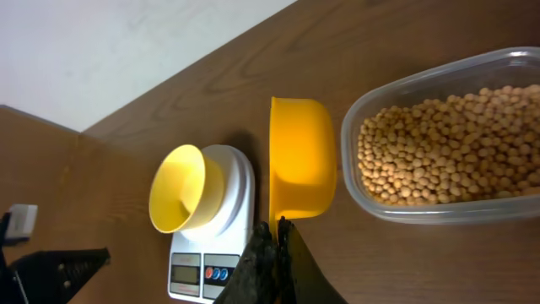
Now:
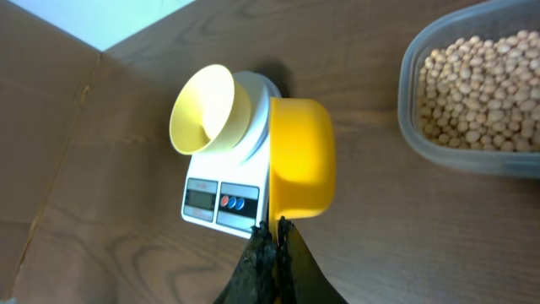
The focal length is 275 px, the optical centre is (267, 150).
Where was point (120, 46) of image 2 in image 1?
[97, 127]
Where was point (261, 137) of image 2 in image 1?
[235, 206]
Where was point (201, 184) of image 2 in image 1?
[185, 258]
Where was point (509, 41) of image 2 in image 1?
[419, 107]
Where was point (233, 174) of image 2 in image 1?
[214, 245]
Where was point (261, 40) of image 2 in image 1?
[227, 113]
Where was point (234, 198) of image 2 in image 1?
[218, 269]
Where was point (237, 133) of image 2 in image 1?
[213, 206]
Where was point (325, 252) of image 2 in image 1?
out of view
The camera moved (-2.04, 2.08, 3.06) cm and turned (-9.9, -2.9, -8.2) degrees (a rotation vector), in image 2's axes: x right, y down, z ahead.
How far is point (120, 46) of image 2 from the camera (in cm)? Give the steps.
In image 1: (97, 127)
Lens distortion: small
Without the rotation = (97, 127) rotated by (9.9, 2.9, 8.2) degrees = (118, 56)
Shift in y = 56 - 46 = 10 px
Pixels from centre = 56 - 150 = -94 px
Depth = (focal length * move down - pixels from centre * move ahead) / shift = (275 * 2.08 - (-94) * 3.06) / 10 = (572 - (-287.64)) / 10 = 859.64 / 10 = 86.0 cm
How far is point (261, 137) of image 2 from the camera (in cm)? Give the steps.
In image 1: (235, 206)
Lens distortion: small
Without the rotation = (235, 206) rotated by (9.9, 2.9, 8.2) degrees = (245, 154)
Shift in y = 154 - 137 = 17 px
Pixels from centre = 154 - 150 = 4 px
Depth = (focal length * move down - pixels from centre * move ahead) / shift = (275 * 2.08 - 4 * 3.06) / 17 = (572 - 12.24) / 17 = 559.76 / 17 = 32.9 cm
